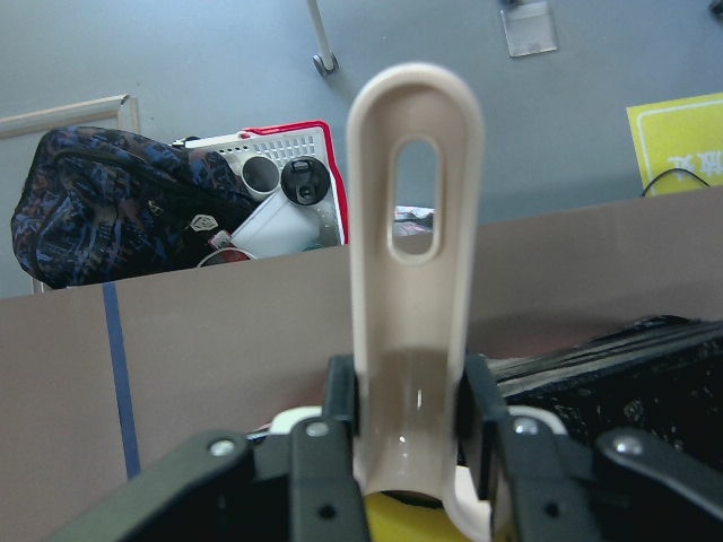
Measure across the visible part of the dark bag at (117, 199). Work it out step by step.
True size ≈ 42.9 cm
Endpoints: (13, 214), (242, 183)
Apparent size = sqrt((242 - 13)^2 + (214 - 183)^2) = 231 px
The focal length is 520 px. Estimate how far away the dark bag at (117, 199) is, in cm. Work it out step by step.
Distance = focal length * true size / apparent size = 520 * 42.9 / 231 = 96.6 cm
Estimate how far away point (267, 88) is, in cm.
132.7
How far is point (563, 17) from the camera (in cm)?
128.5
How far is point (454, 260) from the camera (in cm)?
13.6
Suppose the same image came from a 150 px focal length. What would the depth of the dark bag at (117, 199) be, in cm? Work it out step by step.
Distance = focal length * true size / apparent size = 150 * 42.9 / 231 = 27.9 cm
